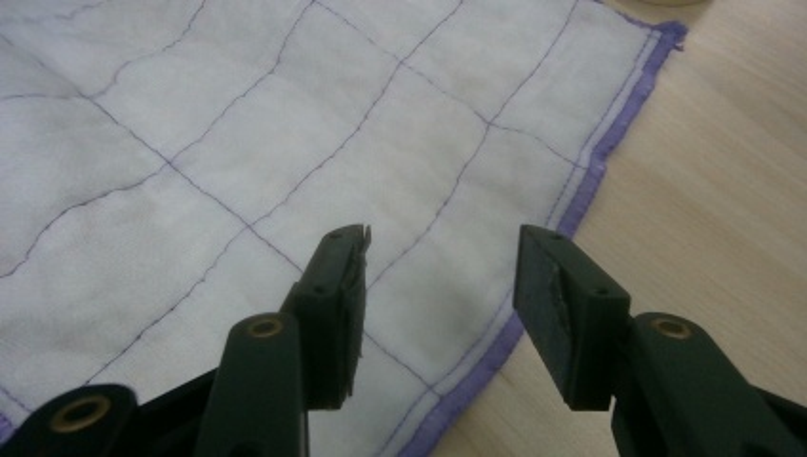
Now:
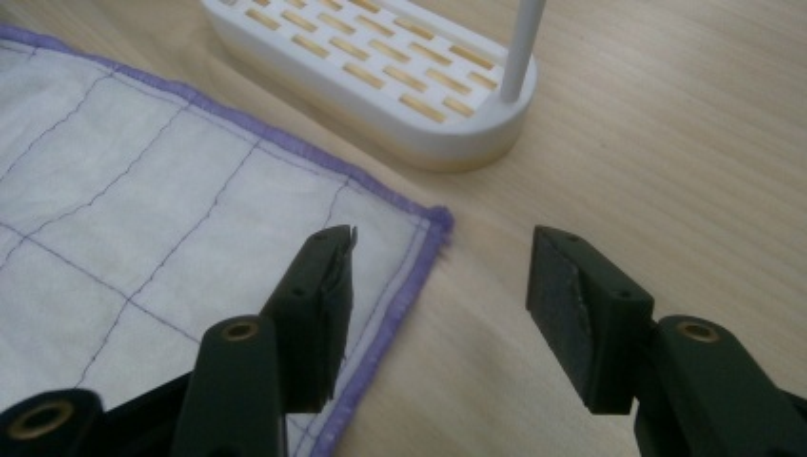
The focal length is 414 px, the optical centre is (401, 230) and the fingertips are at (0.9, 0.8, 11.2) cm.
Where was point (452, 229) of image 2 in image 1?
[685, 36]
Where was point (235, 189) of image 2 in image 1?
out of view
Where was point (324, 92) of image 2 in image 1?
out of view
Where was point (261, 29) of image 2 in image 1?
out of view
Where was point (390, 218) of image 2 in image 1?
[623, 28]
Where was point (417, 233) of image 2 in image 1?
[649, 41]
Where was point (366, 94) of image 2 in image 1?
out of view
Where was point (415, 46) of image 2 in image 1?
out of view
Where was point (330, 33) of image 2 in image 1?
out of view
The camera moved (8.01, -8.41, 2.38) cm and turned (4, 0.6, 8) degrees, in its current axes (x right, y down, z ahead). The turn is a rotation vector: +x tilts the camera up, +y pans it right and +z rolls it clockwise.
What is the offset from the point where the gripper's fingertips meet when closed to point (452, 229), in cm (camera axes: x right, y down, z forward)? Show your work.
Match in image 1: (685, 36)
Lens distortion: small
Without the rotation = (685, 36) rotated by (-4, -0.6, -8) degrees = (643, 36)
Parallax in y = 36 - 229 = -193 px
Pixels from centre = 36 - 230 = -194 px
Depth = (focal length * move down - pixels from centre * move ahead) / parallax = (414 * (-8.41) - (-194) * 2.38) / (-193) = (-3481.74 - (-461.72)) / (-193) = -3020.02 / (-193) = 15.6 cm
Right of the camera = (x - centre x) * depth / focal length = (452 - 401) * 15.6 / 414 = 1.9 cm
Down from the camera = (y - centre y) * depth / focal length = (229 - 230) * 15.6 / 414 = 0.0 cm
Offset = (right, down, depth) - fingertips = (1.9, 0.0, 15.6) - (0.9, 0.8, 11.2) = (1.0, -0.8, 4.4) cm
If I closed now, would that point be between the fingertips? no
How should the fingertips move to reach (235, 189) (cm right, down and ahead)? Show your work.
Match in image 1: out of view, so can't triangulate
Depth by eye ≈ 17.0 cm
Right of the camera = (x - centre x) * depth / focal length = (235 - 401) * 17.0 / 414 = -6.8 cm
Down from the camera = (y - centre y) * depth / focal length = (189 - 230) * 17.0 / 414 = -1.7 cm
Offset = (right, down, depth) - fingertips = (-6.8, -1.7, 17.0) - (0.9, 0.8, 11.2) = (-7.7, -2.5, 5.8) cm
If I closed now, would that point be between the fingertips? no
